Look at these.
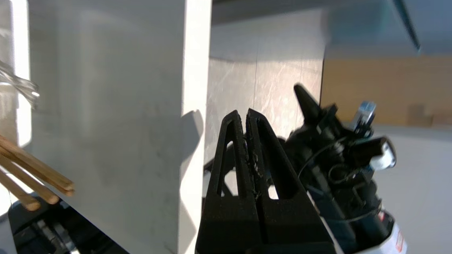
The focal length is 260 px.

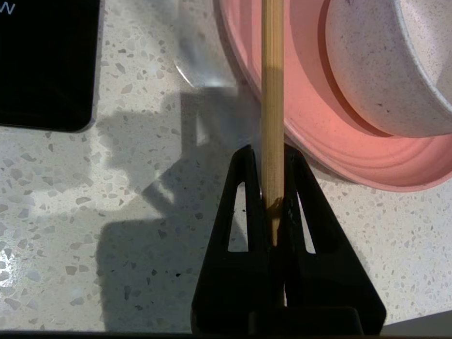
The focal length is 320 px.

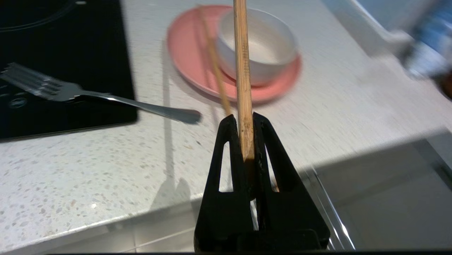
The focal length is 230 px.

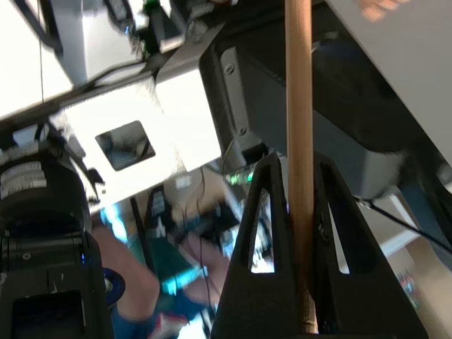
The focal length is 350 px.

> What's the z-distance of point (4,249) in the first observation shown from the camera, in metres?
0.477
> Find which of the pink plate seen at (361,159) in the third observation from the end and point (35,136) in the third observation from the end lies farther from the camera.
pink plate seen at (361,159) in the third observation from the end
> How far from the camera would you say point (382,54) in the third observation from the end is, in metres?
0.140
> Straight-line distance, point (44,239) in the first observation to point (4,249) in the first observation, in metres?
0.087
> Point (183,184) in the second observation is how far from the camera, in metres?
0.147
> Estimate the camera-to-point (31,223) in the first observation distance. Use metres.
0.538
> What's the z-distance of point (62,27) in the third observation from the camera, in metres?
0.321
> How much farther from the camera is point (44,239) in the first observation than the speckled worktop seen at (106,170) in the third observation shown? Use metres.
0.321
